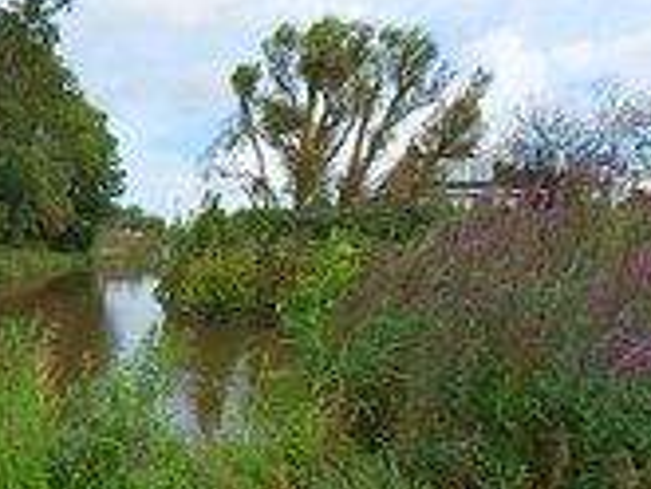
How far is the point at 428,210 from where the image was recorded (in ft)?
32.8

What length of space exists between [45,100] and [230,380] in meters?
17.9

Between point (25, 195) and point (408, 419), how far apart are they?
20.2 metres

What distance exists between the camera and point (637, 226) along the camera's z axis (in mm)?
3665

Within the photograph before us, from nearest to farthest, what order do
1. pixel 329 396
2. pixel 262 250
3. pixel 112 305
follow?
1. pixel 329 396
2. pixel 262 250
3. pixel 112 305

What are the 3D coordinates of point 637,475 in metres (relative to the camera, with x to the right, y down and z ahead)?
(0.73, 0.59, 2.46)

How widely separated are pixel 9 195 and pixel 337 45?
931 centimetres

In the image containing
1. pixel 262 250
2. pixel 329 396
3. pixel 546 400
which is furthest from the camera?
pixel 262 250

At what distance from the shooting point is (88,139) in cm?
2807

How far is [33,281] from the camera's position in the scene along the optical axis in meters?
19.5

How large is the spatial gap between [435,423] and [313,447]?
0.38 metres

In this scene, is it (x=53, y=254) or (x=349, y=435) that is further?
(x=53, y=254)

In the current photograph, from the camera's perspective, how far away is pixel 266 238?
1145cm

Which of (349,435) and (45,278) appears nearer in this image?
(349,435)

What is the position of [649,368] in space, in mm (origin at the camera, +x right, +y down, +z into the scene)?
(785, 328, 2558)

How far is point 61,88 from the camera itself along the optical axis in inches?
909

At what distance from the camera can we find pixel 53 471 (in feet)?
5.95

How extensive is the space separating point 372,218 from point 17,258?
12.5m

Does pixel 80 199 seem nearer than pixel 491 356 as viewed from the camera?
No

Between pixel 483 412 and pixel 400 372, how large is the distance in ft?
1.34

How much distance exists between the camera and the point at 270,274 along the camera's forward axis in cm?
1086

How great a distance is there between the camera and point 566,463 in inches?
97.5

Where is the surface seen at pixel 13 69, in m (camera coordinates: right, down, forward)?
(-8.47, -4.73, 21.41)
